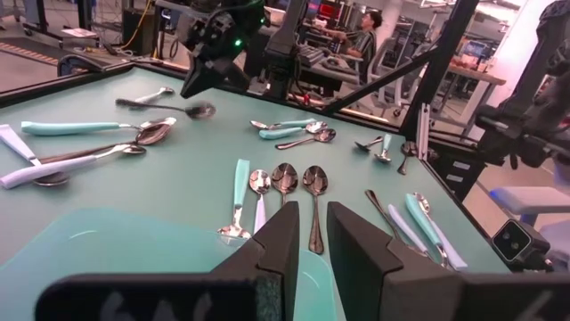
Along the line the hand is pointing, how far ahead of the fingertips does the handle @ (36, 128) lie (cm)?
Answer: 26.5 cm
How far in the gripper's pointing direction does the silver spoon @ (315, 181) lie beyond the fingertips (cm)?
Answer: 29.7 cm
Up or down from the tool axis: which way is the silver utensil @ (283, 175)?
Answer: Down
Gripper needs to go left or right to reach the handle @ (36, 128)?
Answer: Left
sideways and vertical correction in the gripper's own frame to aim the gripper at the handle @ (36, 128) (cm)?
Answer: Left: 33.6 cm / down: 2.9 cm
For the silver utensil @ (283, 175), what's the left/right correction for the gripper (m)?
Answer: Left: 0.017 m
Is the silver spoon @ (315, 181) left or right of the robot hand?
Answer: Right
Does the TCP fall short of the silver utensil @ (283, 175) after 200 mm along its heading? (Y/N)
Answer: Y
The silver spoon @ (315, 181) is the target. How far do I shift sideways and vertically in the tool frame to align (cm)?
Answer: Right: 3.0 cm / down: 11.6 cm
